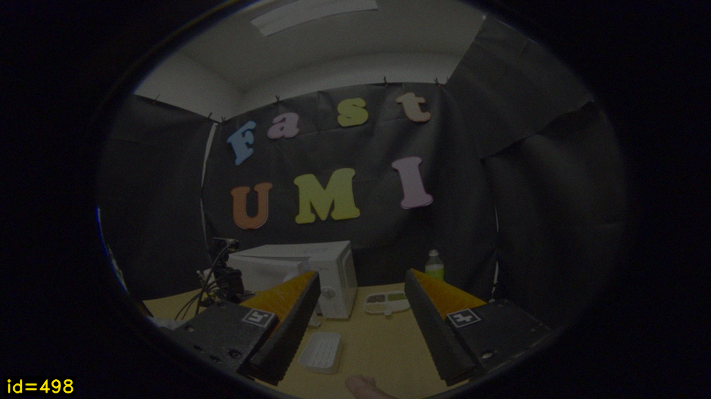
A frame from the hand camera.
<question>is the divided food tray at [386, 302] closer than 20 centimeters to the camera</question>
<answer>no</answer>
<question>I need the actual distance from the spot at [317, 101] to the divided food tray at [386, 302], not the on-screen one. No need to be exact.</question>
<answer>The distance separating the spot at [317, 101] and the divided food tray at [386, 302] is roughly 133 centimeters.</answer>
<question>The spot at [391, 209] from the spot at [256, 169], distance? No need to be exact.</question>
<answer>The 3D distance between the spot at [391, 209] and the spot at [256, 169] comes to 83 centimeters.</answer>
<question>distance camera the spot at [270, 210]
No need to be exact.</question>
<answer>The spot at [270, 210] is at a depth of 92 centimeters.</answer>
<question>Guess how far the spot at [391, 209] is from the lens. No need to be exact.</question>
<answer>The distance from the camera to the spot at [391, 209] is 85 centimeters.</answer>
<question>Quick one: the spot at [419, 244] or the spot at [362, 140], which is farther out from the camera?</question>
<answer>Between the spot at [419, 244] and the spot at [362, 140], the one that lies farther from the camera is the spot at [362, 140].</answer>
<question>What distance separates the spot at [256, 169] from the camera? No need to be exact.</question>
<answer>The distance between the lens and the spot at [256, 169] is 94 centimeters.</answer>
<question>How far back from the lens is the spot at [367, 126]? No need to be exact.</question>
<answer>The range from the camera to the spot at [367, 126] is 94 centimeters.</answer>
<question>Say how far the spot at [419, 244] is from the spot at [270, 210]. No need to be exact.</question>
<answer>The actual distance between the spot at [419, 244] and the spot at [270, 210] is close to 82 centimeters.</answer>
